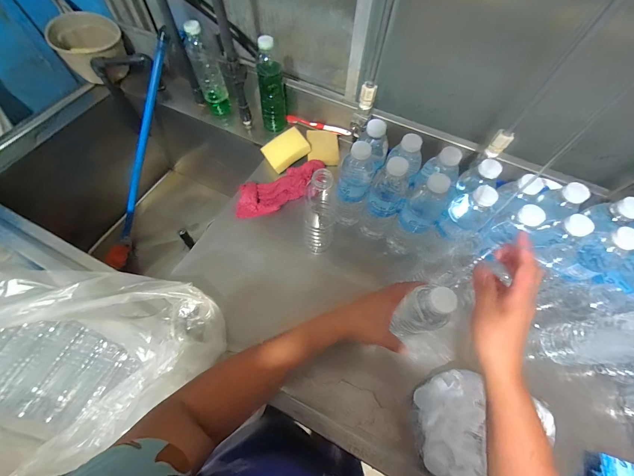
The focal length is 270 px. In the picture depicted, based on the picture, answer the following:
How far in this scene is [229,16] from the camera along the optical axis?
0.738m

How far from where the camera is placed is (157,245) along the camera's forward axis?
99.1 cm

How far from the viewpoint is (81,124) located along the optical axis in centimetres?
79.2

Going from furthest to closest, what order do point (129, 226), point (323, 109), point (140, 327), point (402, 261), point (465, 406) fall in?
point (129, 226) > point (323, 109) > point (402, 261) > point (140, 327) > point (465, 406)

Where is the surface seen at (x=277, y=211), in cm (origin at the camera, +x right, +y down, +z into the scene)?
(-8.9, -5.9, 61.3)

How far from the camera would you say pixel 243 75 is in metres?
0.620

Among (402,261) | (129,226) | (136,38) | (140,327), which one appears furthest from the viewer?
(129,226)

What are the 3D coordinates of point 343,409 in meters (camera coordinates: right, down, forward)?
(0.042, 0.275, 0.442)

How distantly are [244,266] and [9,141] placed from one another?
27.91 inches

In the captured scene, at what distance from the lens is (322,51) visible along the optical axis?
0.694 meters

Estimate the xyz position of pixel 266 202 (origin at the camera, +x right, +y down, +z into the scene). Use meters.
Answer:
(-0.113, -0.079, 0.616)

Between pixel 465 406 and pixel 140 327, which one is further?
pixel 140 327

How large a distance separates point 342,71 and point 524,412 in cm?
76.7

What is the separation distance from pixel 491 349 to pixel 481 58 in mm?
645

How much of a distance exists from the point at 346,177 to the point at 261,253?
0.840 ft

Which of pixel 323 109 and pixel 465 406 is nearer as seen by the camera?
pixel 465 406

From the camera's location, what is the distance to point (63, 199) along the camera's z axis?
79.8 cm

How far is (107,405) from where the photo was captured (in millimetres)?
479

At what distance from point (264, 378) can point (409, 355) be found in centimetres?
27.8

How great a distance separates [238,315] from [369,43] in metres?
0.645

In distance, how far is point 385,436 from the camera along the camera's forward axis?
16.98 inches

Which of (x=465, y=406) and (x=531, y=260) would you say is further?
(x=465, y=406)

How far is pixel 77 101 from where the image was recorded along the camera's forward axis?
777mm
